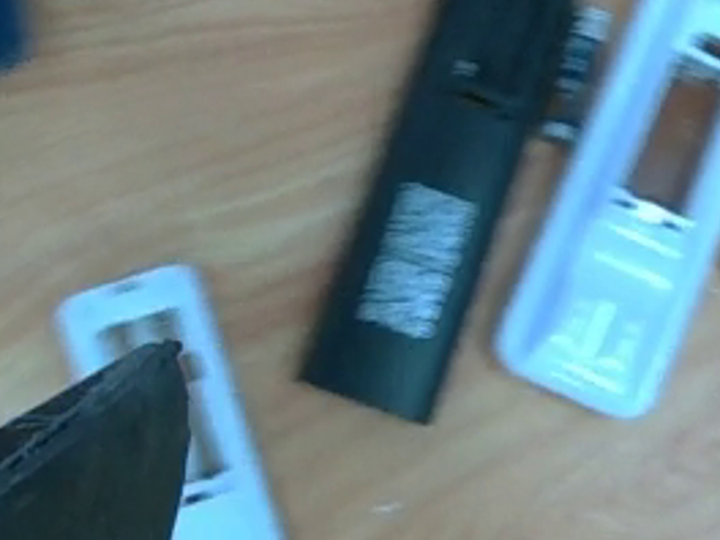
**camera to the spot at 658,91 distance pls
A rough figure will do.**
33 centimetres

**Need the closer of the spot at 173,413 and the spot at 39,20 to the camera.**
the spot at 173,413

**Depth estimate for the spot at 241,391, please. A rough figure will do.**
34 centimetres

